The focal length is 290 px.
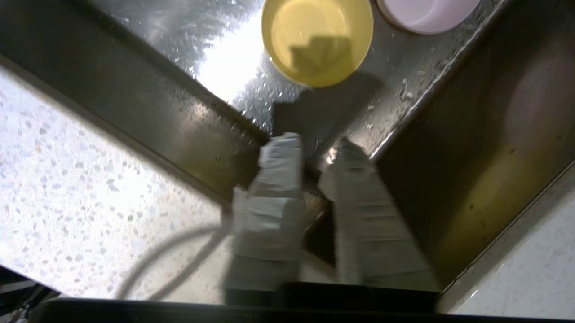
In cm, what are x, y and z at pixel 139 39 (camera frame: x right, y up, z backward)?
(-17.3, 14.3, -33.3)

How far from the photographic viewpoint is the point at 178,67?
34.5 centimetres

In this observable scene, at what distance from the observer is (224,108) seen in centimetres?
36.2

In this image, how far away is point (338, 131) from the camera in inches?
15.14

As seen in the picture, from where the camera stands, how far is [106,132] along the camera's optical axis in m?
0.15

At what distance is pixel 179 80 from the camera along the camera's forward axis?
34.8 cm

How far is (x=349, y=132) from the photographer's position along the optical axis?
0.39 meters

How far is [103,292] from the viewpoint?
0.561 feet

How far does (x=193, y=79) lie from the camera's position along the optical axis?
350 millimetres
